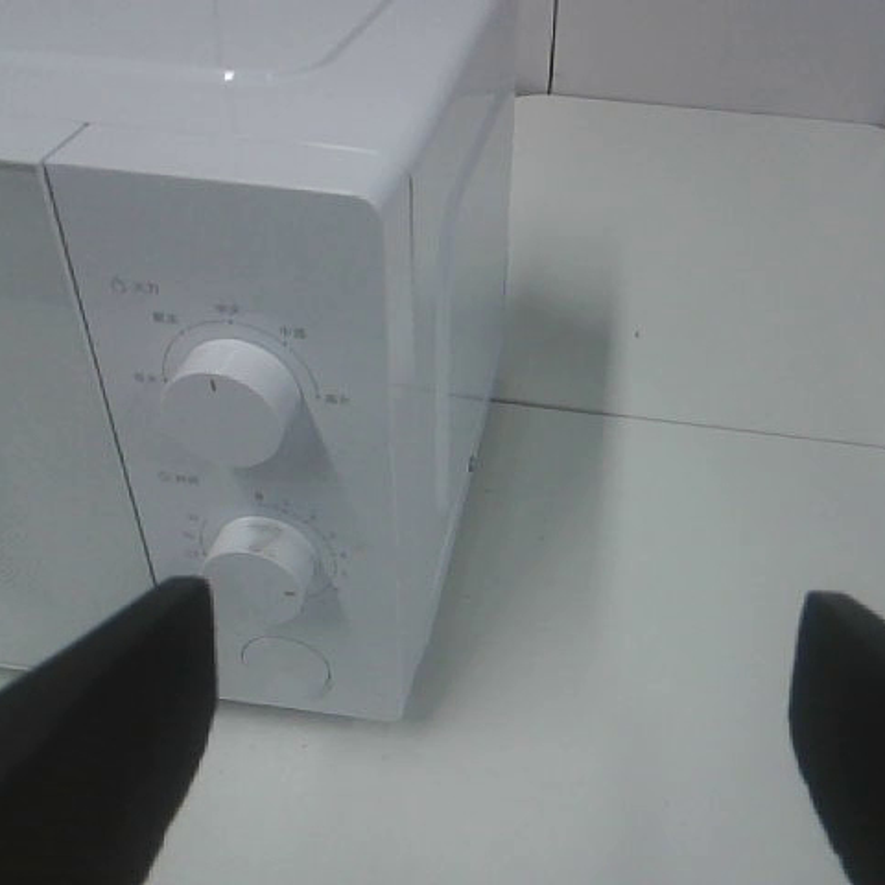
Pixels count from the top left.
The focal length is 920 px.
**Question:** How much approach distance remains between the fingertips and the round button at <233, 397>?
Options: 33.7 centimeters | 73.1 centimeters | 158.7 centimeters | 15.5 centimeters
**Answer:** 15.5 centimeters

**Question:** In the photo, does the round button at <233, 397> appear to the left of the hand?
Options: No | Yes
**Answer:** Yes

